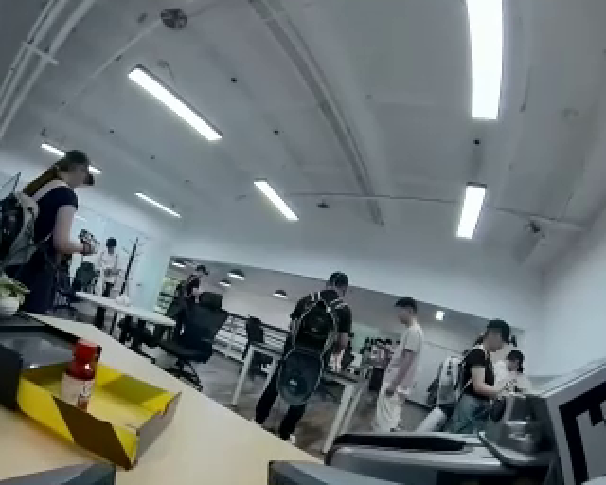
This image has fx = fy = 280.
distance camera the bottle at (82, 374)
In centimetres, please. Round it. roughly 27 centimetres
Is the distance from the camera to the surface at (203, 419) greater than the distance to the surface at (190, 207)? no
Which lies at a shorter distance from the camera: the surface at (245, 137) or the surface at (432, 332)? the surface at (245, 137)
Is it more than 20 centimetres from the camera to the surface at (133, 413)? yes
I need the actual distance from the bottle at (82, 374) to the surface at (190, 207), not the on-screen one. In centimetres, please. Round it. roughly 625 centimetres
Depth difference? the surface at (353, 389) vs. the surface at (72, 402). In centimetres, please. Round it. roughly 241 centimetres
The surface at (432, 332) is how far from the surface at (133, 413)? In centimetres, please. Round it. roughly 605 centimetres
